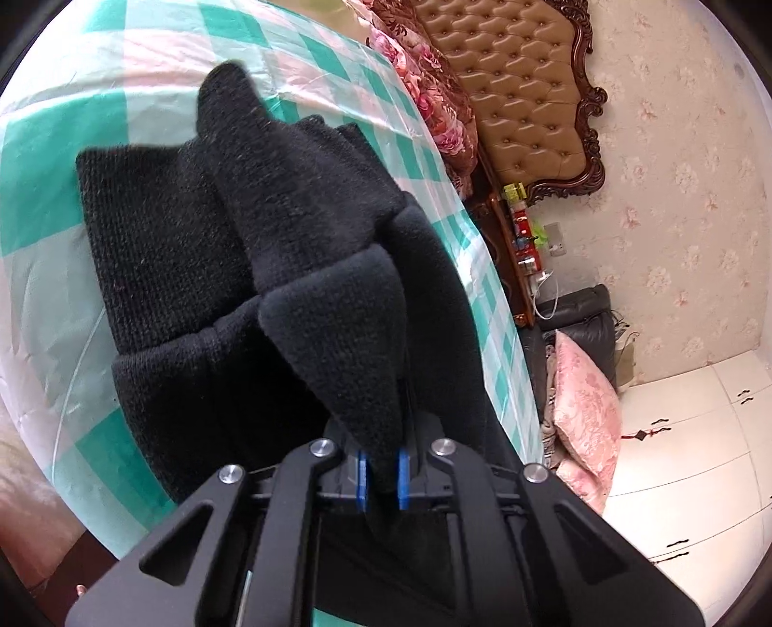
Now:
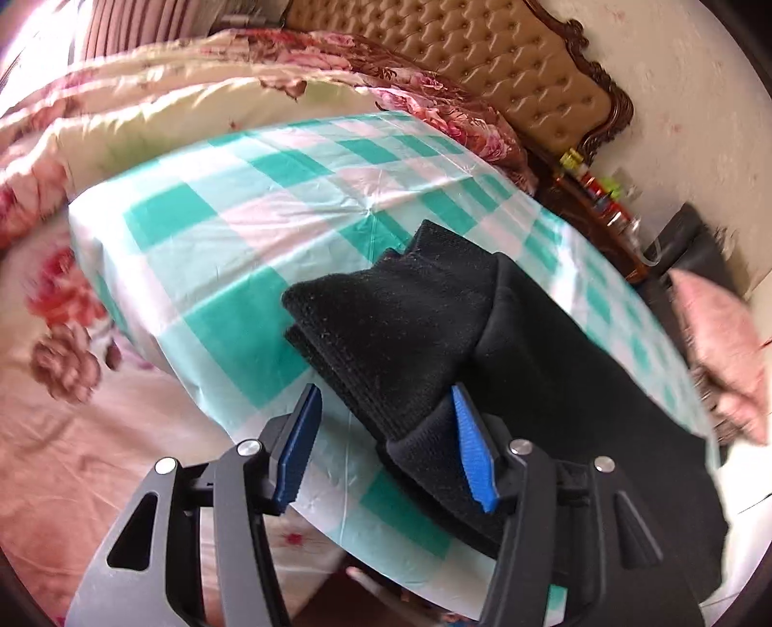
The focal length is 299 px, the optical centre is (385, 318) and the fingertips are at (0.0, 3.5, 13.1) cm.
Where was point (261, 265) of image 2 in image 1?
[117, 87]
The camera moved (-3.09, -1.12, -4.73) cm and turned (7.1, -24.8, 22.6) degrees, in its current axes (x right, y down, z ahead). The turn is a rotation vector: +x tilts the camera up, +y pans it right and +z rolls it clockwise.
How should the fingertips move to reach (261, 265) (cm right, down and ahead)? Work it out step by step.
Same point in image 1: (117, 87)
Lens distortion: too large to triangulate
Depth by eye ≈ 15.2 cm
Right of the camera ≈ -6.8 cm
Down from the camera ≈ -3.0 cm
From the fingertips = (right, down, depth) − fingertips = (-6.8, -3.0, 15.2) − (0.0, 3.5, 13.1) = (-6.8, -6.5, 2.1) cm
Between the fingers? no
